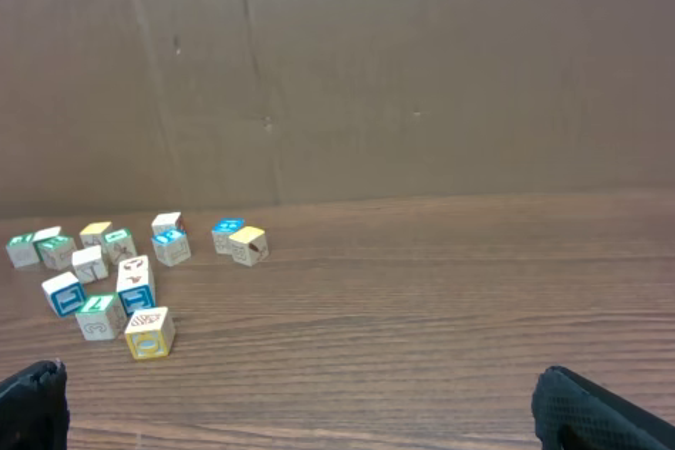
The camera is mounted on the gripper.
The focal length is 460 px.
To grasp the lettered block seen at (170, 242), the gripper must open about 0.038 meters.
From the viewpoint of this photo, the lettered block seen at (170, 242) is 0.522 meters away.
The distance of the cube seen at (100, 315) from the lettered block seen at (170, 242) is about 0.130 meters.
